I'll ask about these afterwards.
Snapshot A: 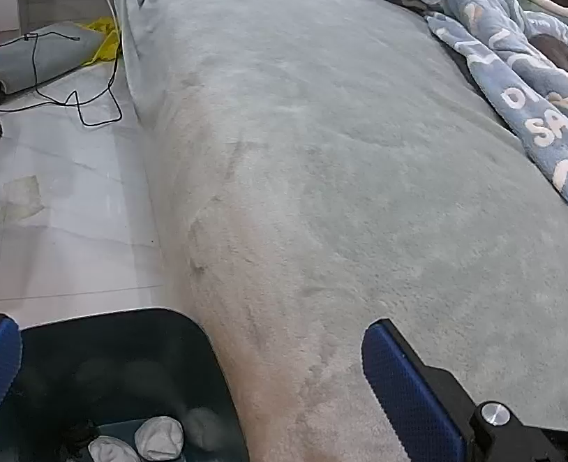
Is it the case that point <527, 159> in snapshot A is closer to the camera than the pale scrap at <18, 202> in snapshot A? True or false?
True
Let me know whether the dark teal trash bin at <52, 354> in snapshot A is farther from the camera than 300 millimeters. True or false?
True
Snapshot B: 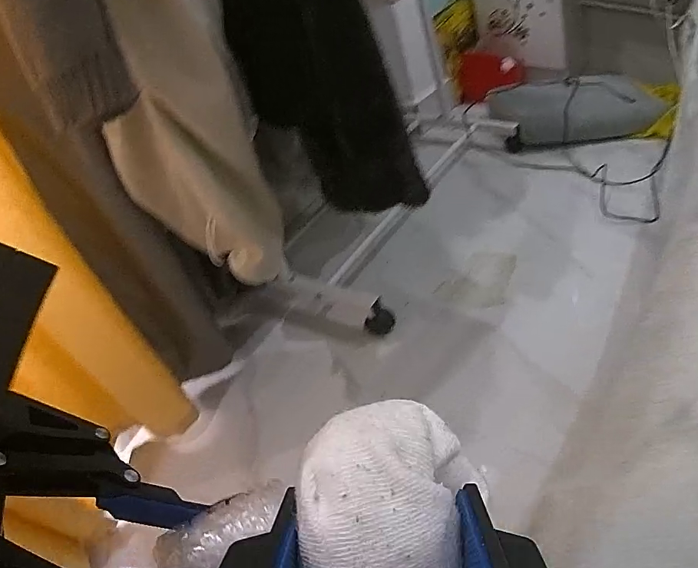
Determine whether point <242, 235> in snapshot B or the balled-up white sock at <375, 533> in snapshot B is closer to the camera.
The balled-up white sock at <375, 533> in snapshot B is closer.
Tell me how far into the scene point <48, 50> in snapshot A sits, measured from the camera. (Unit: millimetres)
Somewhere near 1165 millimeters.
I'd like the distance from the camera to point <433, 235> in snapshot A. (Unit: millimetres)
333 millimeters from the camera.
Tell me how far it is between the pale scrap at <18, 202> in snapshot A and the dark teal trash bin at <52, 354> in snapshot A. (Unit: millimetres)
Close to 583 millimeters.
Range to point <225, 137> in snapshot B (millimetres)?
Depth: 453 millimeters.
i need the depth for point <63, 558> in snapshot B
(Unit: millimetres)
It's roughly 524 millimeters from the lens.
